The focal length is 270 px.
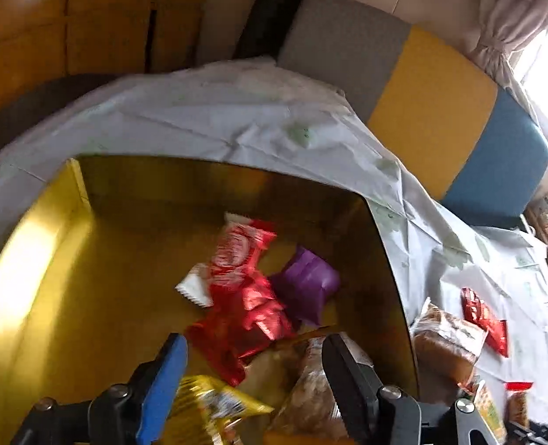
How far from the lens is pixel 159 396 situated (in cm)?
6.6

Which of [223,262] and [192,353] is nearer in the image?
[192,353]

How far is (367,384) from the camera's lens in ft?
0.239

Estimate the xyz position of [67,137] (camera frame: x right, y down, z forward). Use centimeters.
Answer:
(-27.6, -13.2, 27.7)

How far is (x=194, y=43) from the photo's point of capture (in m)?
1.065

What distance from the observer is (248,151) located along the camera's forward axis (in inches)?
12.83

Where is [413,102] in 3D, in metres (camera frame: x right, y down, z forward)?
(0.468, -0.420, 0.754)

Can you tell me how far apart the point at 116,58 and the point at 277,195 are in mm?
904

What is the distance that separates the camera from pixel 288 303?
0.589ft

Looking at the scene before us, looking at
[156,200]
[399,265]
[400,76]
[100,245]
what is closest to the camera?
[100,245]

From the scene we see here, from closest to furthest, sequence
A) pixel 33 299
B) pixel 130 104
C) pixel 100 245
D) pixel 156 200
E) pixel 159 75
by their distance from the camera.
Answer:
pixel 33 299 < pixel 100 245 < pixel 156 200 < pixel 130 104 < pixel 159 75

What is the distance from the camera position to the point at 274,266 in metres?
0.222

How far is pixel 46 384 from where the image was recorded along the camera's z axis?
0.104 m

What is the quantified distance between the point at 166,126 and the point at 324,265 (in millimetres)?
277

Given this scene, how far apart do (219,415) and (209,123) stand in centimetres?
34.9

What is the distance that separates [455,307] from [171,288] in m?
0.305

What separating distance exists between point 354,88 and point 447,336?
0.830 m

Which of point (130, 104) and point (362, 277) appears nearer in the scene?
point (362, 277)

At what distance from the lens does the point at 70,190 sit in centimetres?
19.5

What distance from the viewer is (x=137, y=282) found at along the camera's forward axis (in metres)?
0.179

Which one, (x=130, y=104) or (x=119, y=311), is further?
(x=130, y=104)

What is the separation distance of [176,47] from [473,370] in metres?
1.355

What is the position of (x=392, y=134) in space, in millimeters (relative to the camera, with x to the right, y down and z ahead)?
(405, -314, 829)
